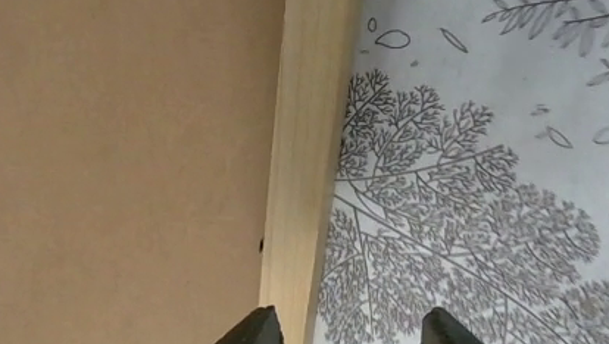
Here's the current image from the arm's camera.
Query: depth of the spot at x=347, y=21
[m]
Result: About 0.158 metres from the camera.
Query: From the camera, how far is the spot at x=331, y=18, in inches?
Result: 6.2 inches from the camera.
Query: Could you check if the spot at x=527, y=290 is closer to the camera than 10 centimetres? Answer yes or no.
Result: No
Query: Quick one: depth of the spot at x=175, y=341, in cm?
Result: Approximately 22.1 centimetres.
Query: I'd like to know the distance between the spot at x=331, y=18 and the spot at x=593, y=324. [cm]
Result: It comes to 11.5 centimetres.
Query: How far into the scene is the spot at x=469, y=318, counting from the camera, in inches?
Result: The spot at x=469, y=318 sits about 7.4 inches away.
